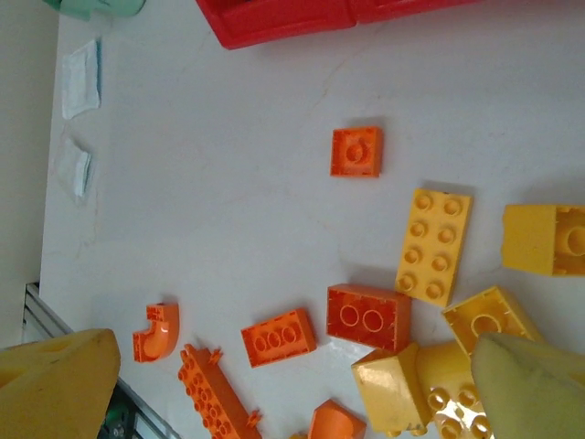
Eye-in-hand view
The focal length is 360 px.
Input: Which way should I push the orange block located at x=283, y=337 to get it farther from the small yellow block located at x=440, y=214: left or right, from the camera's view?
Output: Left
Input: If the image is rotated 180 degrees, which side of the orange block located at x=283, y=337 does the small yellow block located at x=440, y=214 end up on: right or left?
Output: Left
